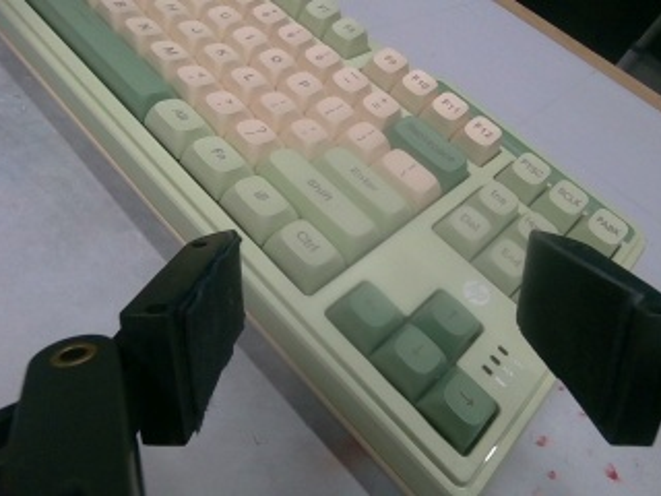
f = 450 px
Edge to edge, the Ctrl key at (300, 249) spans 2.3 cm.
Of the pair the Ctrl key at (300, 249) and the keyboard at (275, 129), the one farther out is the keyboard.
